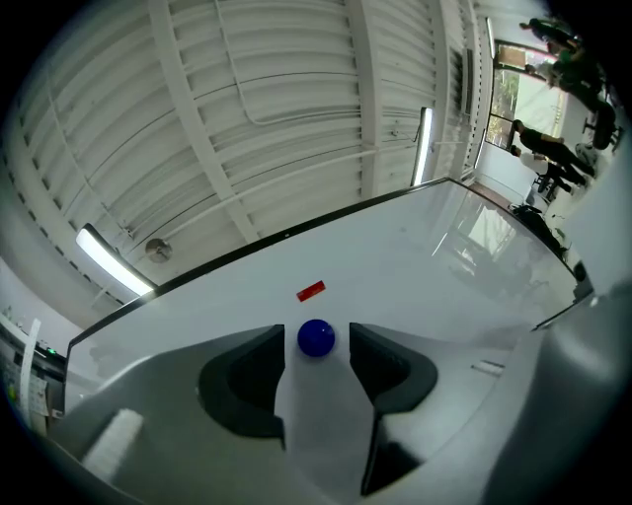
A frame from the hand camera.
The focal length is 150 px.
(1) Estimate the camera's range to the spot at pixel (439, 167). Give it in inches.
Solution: around 87.0 in
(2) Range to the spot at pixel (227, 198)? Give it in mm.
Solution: around 986 mm
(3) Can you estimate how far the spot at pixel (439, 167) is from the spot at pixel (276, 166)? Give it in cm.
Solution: around 312.0 cm
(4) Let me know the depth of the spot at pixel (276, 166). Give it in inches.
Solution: around 46.3 in
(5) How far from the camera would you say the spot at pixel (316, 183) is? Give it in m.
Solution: around 1.483 m
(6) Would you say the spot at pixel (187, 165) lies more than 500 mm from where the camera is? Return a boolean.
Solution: true
